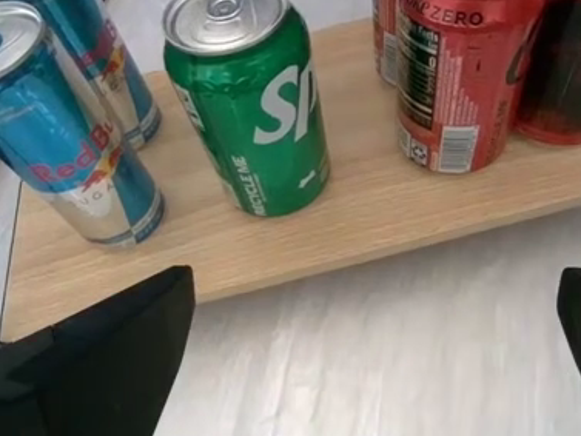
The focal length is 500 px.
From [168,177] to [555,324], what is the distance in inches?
9.75

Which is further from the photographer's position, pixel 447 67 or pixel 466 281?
pixel 466 281

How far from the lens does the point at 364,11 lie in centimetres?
44.7

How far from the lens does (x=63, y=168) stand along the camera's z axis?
0.768 ft

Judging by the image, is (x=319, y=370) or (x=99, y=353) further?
(x=319, y=370)

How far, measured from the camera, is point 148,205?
0.290 meters

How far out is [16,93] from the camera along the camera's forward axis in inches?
7.81

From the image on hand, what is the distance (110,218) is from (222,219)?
62 mm

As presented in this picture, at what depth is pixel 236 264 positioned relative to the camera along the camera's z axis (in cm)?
28.0

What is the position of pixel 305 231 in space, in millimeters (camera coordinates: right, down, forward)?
(9, 8, 283)

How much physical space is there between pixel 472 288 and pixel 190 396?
0.178 m

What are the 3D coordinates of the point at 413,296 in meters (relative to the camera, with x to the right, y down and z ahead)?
(0.075, 0.048, 0.301)

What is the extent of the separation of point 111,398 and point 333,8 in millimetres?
445

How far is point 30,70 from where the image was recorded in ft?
0.647

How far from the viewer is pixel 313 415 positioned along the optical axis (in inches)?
10.84

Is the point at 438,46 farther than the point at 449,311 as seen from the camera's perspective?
No

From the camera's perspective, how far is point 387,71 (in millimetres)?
327
